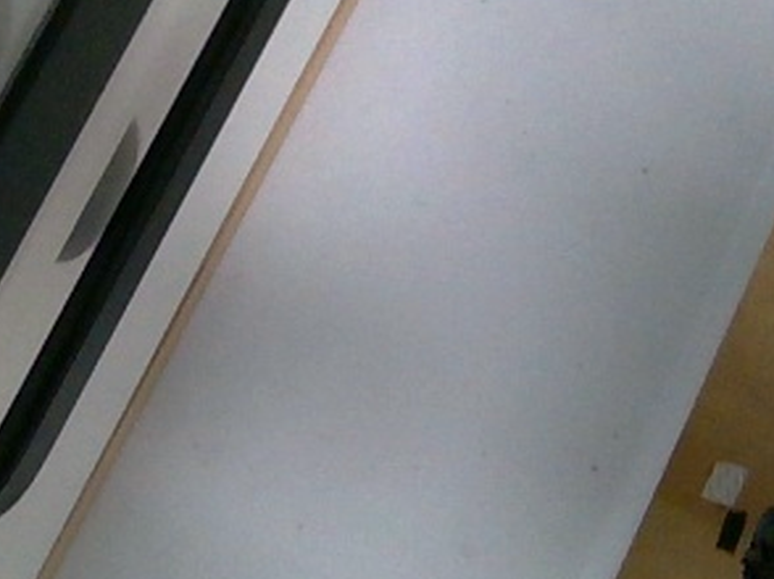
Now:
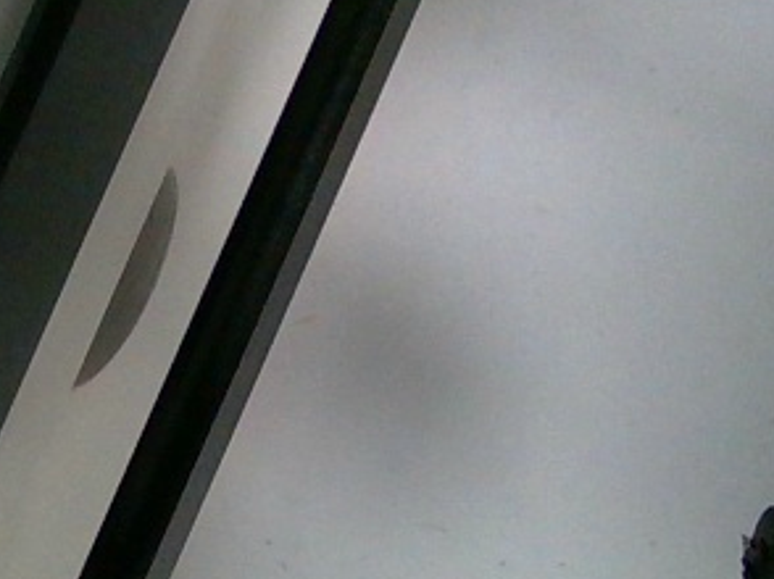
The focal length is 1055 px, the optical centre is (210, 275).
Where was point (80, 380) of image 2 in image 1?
[61, 257]
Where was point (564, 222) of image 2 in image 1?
[436, 211]
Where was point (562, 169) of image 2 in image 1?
[437, 172]
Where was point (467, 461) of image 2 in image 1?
[351, 388]
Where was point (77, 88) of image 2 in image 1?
[80, 41]
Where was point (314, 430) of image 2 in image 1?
[237, 360]
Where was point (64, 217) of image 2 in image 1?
[65, 122]
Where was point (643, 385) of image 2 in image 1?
[486, 336]
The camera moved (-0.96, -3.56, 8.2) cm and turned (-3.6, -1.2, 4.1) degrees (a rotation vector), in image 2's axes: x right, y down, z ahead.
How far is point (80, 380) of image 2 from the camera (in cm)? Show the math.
Same point in image 1: (61, 257)
Lens distortion: small
Corrected for the turn = (61, 257) rotated by (3.6, 1.2, -4.1) degrees = (80, 201)
Shift in y = 201 − 380 = -179 px
Pixels from centre = 201 − 275 = -74 px
Depth = (focal length × move down − pixels from centre × move ahead) ÷ shift = (1055 × (-3.56) − (-74) × 8.2) ÷ (-179) = (-3755.8 − (-606.8)) ÷ (-179) = -3149 ÷ (-179) = 17.6 cm
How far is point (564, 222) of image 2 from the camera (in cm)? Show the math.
Same point in image 1: (436, 211)
Lens distortion: small
Corrected for the turn = (436, 211) rotated by (3.6, 1.2, -4.1) degrees = (453, 127)
Shift in x = 453 − 564 = -111 px
Pixels from centre = 453 − 210 = 243 px
Depth = (focal length × move right − pixels from centre × move ahead) ÷ shift = (1055 × (-0.96) − 243 × 8.2) ÷ (-111) = (-1012.8 − 1992.6) ÷ (-111) = -3005.4 ÷ (-111) = 27.1 cm
